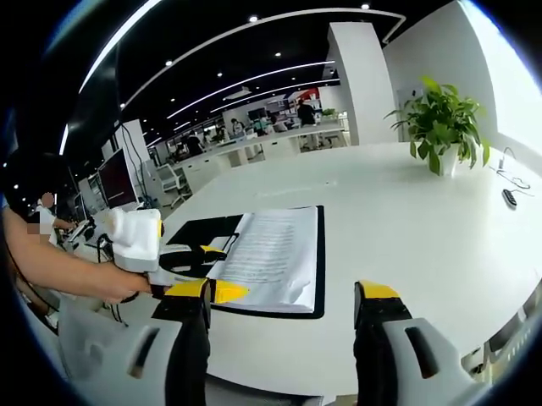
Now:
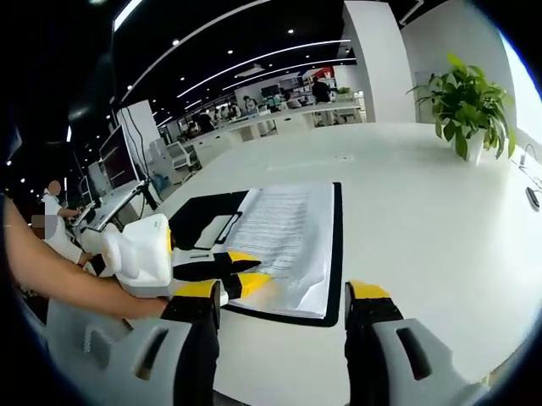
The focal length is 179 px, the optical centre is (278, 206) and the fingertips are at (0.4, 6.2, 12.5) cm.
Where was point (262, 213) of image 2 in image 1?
[256, 233]
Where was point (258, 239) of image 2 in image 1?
[254, 254]
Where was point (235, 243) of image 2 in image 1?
[234, 258]
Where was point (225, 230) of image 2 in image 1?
[225, 249]
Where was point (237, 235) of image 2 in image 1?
[236, 252]
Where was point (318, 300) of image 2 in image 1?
[307, 298]
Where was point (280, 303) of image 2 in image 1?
[274, 302]
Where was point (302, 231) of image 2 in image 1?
[291, 246]
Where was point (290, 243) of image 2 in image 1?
[281, 255]
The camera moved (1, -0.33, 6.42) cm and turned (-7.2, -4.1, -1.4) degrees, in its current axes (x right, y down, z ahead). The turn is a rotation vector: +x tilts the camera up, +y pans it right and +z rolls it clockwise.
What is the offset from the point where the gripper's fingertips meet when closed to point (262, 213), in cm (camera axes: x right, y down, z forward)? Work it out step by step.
In image 1: (256, 233)
Lens distortion: small
Corrected for the turn = (256, 233) rotated by (7.2, 4.1, 1.4) degrees = (269, 210)
Parallax in x = 269 - 262 = 7 px, too small to triangulate
Depth by eye: about 35.8 cm
Right of the camera: about -3.0 cm
Down from the camera: about 1.3 cm
From the fingertips = (right, down, depth) - fingertips = (-3.0, 1.3, 35.8) - (0.4, 6.2, 12.5) = (-3.4, -4.9, 23.3) cm
Would closing now pinch that exact spot? no
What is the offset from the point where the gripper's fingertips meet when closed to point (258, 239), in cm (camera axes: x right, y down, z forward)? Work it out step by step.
In image 1: (254, 254)
Lens distortion: small
Corrected for the turn = (254, 254) rotated by (7.2, 4.1, 1.4) degrees = (267, 230)
Parallax in x = 267 - 258 = 9 px, too small to triangulate
Depth by eye: about 29.7 cm
Right of the camera = (x - centre x) * depth / focal length = (258 - 278) * 29.7 / 179 = -3.3 cm
Down from the camera = (y - centre y) * depth / focal length = (239 - 206) * 29.7 / 179 = 5.5 cm
From the fingertips = (right, down, depth) - fingertips = (-3.3, 5.5, 29.7) - (0.4, 6.2, 12.5) = (-3.7, -0.7, 17.2) cm
Would closing now pinch that exact spot? no
